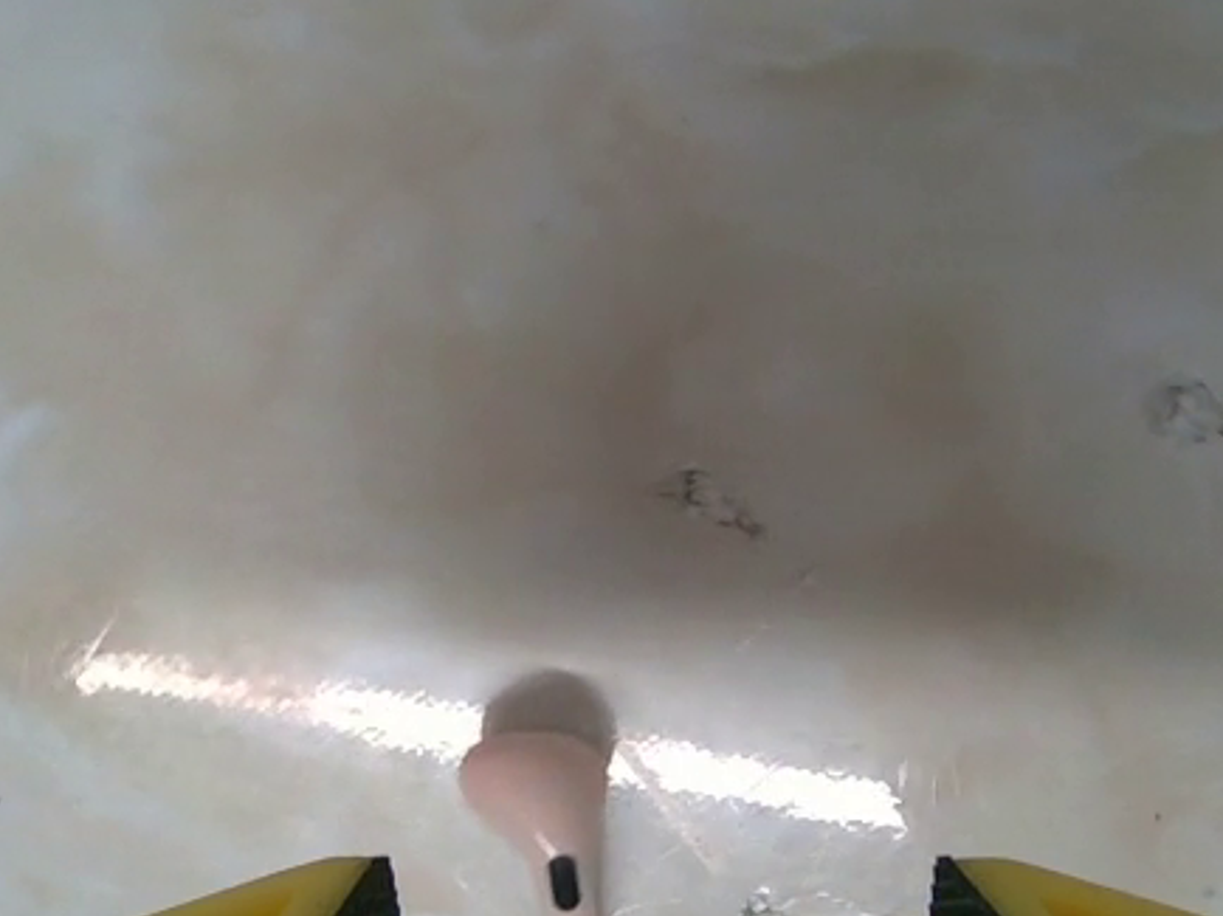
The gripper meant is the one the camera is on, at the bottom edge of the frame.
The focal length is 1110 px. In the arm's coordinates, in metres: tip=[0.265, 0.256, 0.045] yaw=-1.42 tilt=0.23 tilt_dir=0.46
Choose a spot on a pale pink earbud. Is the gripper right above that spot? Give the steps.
Pale pink earbud: pixel (536, 784)
Spot straight below the gripper: (686, 723)
Offset right in the image ≈ -0.017 m
Offset up in the image ≈ -0.004 m
Image right, in the arm's axes = (cos(yaw), sin(yaw)) = (cos(-1.42), sin(-1.42)) = (0.150, -0.989)
Image up, in the arm's axes = (-sin(yaw), cos(yaw)) = (0.989, 0.150)
Move = offset right × image right + offset up × image up = -0.017 × (0.150, -0.989) + (-0.004) × (0.989, 0.150) = (-0.007, 0.016) m
Goal = tip + move = (0.265, 0.256) + (-0.007, 0.016) = (0.258, 0.272) m
Distance to move = √((-0.007)² + 0.016²) = 0.017 m
Lined up (within 0.02 m)? 0.017 < 0.02, so yes
